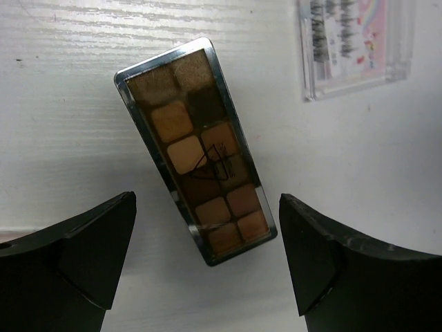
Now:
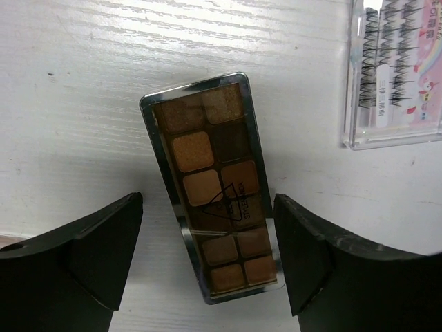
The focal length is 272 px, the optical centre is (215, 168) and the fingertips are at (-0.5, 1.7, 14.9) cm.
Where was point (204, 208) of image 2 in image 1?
[191, 174]
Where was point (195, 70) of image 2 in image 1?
[161, 42]
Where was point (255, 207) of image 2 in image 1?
[239, 165]
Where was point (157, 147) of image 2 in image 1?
[137, 120]
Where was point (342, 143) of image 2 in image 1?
[305, 97]
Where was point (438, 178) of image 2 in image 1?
[392, 120]
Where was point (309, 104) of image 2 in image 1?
[271, 63]
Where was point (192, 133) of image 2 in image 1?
[168, 104]
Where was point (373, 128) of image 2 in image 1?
[329, 81]
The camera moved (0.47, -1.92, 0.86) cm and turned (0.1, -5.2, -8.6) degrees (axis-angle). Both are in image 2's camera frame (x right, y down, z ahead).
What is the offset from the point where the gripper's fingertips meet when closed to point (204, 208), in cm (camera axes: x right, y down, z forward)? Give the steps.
Same point in image 1: (191, 174)
Lens distortion: small
Corrected for the turn = (191, 174) rotated by (-0.1, 5.2, 8.6) degrees = (215, 173)
Shift in y = 173 - 208 = -35 px
Pixels from centre = 173 - 168 = 5 px
Depth = (focal length * move down - pixels from centre * move ahead) / shift = (272 * (-1.92) - 5 * 0.86) / (-35) = (-522.24 - 4.3) / (-35) = -526.54 / (-35) = 15.0 cm
Right of the camera = (x - centre x) * depth / focal length = (204 - 215) * 15.0 / 272 = -0.6 cm
Down from the camera = (y - centre y) * depth / focal length = (208 - 168) * 15.0 / 272 = 2.2 cm
Offset = (right, down, depth) - fingertips = (-0.6, 2.2, 15.0) - (-0.5, 1.7, 14.9) = (-0.1, 0.5, 0.1) cm
Is that point where the fingertips would close? yes
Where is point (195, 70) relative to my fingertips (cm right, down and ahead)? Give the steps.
Same point in image 1: (161, 42)
Lens distortion: small
Corrected for the turn = (161, 42) rotated by (-0.1, 5.2, 8.6) degrees = (205, 39)
Shift in y = 39 - 70 = -31 px
Pixels from centre = 39 - 168 = -129 px
Depth = (focal length * move down - pixels from centre * move ahead) / shift = (272 * (-1.92) - (-129) * 0.86) / (-31) = (-522.24 - (-110.94)) / (-31) = -411.3 / (-31) = 13.3 cm
Right of the camera = (x - centre x) * depth / focal length = (195 - 215) * 13.3 / 272 = -1.0 cm
Down from the camera = (y - centre y) * depth / focal length = (70 - 168) * 13.3 / 272 = -4.8 cm
Offset = (right, down, depth) - fingertips = (-1.0, -4.8, 13.3) - (-0.5, 1.7, 14.9) = (-0.5, -6.5, -1.6) cm
Is that point where the fingertips would close? no
